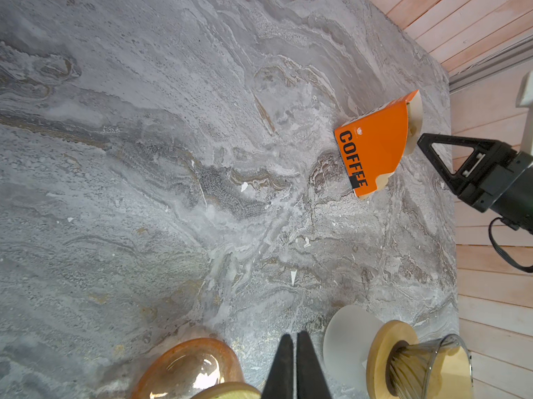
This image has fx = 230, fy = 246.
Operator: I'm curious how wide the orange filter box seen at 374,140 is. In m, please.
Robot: Best guess: 0.082 metres.
